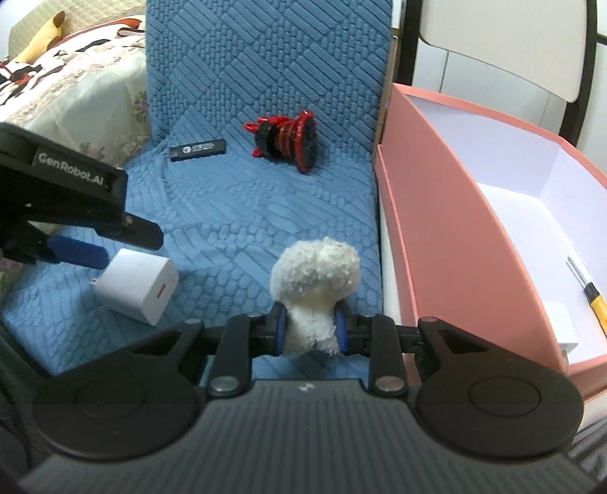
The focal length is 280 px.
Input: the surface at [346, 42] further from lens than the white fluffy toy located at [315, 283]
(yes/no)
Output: yes
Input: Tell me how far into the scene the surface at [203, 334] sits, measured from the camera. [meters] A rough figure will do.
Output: Close to 0.08 m.
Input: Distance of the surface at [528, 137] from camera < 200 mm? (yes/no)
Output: no
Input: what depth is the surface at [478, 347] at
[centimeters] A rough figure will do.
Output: Somewhere near 7 cm.
